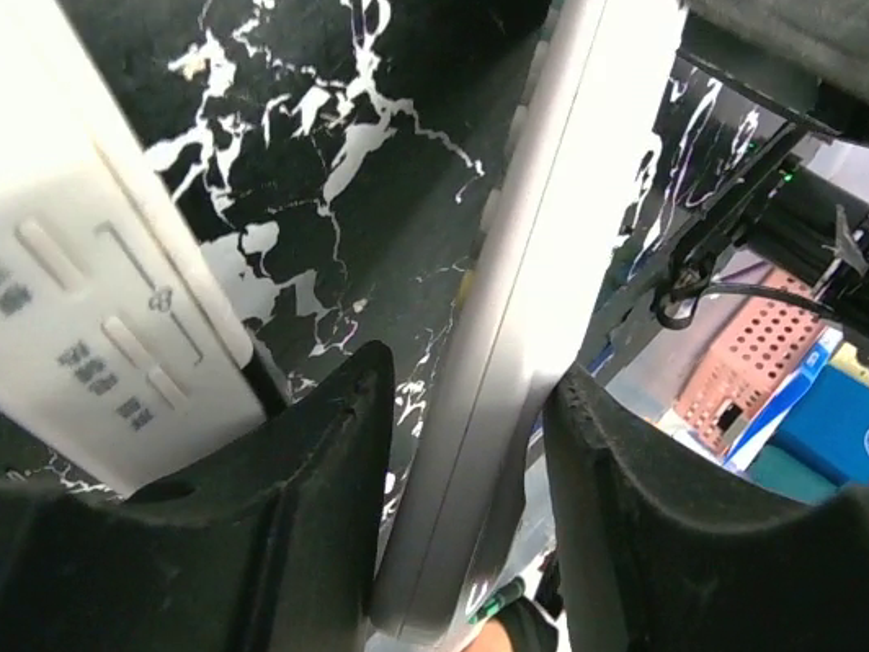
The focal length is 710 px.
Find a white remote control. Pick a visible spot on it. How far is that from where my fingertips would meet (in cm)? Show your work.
Where the fingertips would meet: at (464, 356), depth ≈ 14.9 cm
White remote control: at (601, 67), depth ≈ 11.2 cm
Ahead = object depth - fingertip depth = 11.2 - 14.9 = -3.7 cm
Right of the fingertips ≈ 2.2 cm
Down from the fingertips ≈ -5.0 cm
Distance = sqrt(ahead^2 + right^2 + down^2) = sqrt((-3.7)^2 + 2.2^2 + (-5.0)^2) = 6.6 cm
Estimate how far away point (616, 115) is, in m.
0.11
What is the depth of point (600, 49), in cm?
11.1
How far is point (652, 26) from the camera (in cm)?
11.3
